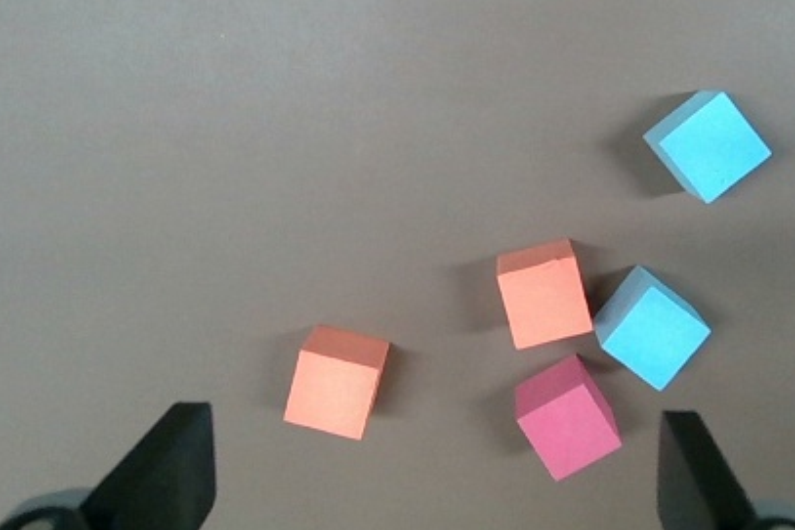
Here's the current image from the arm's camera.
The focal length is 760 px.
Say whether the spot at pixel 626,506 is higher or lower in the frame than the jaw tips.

The spot at pixel 626,506 is lower in the frame.

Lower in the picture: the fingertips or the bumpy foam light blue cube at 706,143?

The fingertips are lower in the picture.

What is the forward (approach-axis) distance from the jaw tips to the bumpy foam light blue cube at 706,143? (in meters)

Along the tool axis, the bumpy foam light blue cube at 706,143 sits beyond the tool tip by 0.387 meters.

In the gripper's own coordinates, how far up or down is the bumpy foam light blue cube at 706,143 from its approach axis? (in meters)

In the tool frame, the vertical correction needed to align with the bumpy foam light blue cube at 706,143 is 0.042 meters up.

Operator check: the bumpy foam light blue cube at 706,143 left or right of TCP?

With respect to the fingers, the bumpy foam light blue cube at 706,143 is located on the right.

